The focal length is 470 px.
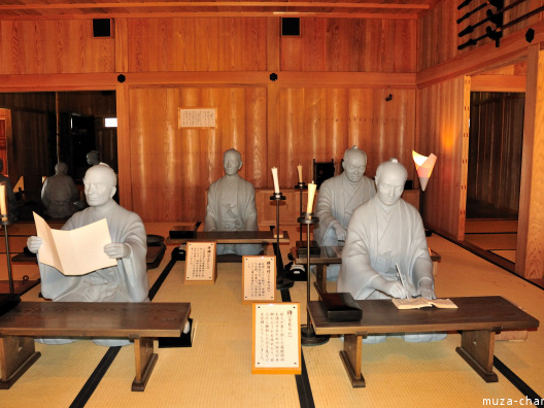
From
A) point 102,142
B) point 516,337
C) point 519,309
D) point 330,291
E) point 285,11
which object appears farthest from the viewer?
point 102,142

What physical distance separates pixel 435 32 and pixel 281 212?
4141mm

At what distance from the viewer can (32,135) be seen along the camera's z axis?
1294 cm

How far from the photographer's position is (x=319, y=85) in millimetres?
8984

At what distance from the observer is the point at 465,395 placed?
2.82 m

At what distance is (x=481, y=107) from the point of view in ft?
37.5

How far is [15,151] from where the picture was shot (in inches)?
488

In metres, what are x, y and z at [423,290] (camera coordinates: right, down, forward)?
(1.05, 0.59, 3.22)

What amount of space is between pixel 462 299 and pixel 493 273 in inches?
106

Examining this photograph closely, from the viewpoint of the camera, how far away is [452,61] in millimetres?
7358

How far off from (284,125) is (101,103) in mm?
8146

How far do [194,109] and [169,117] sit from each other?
0.52 m

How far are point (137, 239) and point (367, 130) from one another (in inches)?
260

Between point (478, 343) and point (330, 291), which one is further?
point (330, 291)

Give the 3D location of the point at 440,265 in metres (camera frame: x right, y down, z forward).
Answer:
(2.14, 0.78, 5.94)

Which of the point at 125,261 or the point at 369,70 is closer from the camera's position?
the point at 125,261

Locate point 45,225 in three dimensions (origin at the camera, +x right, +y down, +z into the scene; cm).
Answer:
(-152, 14, 310)

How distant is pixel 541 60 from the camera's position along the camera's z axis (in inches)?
202

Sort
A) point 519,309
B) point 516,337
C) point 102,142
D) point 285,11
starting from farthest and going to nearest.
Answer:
point 102,142 > point 285,11 > point 516,337 > point 519,309

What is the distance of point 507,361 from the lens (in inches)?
129

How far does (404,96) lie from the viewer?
9.17 m

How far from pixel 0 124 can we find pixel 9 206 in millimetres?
5320

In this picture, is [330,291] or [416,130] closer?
[330,291]
